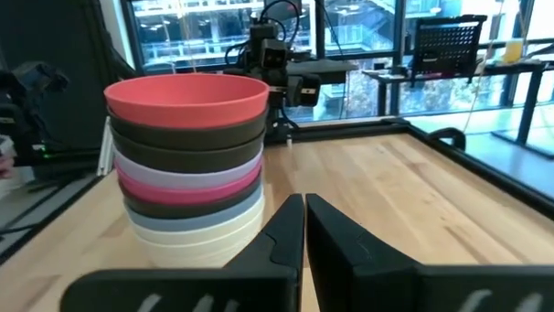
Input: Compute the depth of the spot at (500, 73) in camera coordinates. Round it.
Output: 2.28 metres
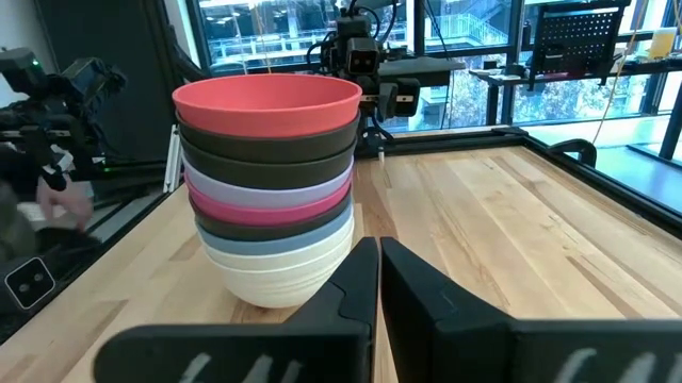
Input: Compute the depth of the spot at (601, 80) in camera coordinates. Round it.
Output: 2.14 metres
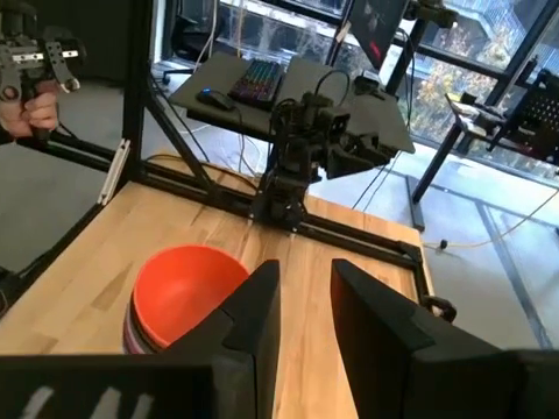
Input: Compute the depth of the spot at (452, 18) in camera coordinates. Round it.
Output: 1.22 metres
